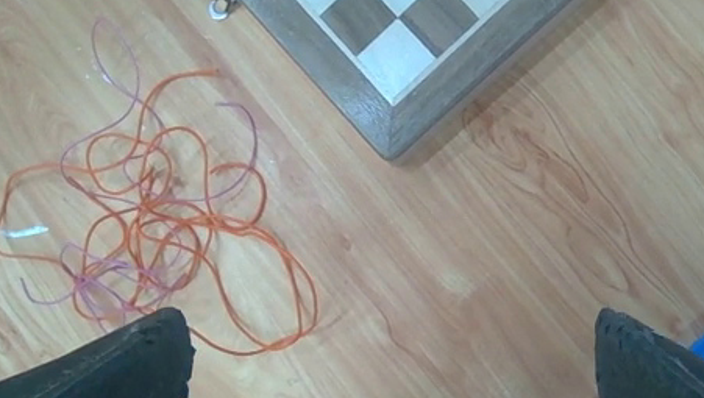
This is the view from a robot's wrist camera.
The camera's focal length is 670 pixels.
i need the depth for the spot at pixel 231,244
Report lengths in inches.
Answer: The camera is 15.5 in from the spot at pixel 231,244.
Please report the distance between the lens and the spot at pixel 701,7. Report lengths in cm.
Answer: Depth: 34.6 cm.
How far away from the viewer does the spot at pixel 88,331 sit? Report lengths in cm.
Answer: That's 41.0 cm.
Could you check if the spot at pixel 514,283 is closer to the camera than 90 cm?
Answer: Yes
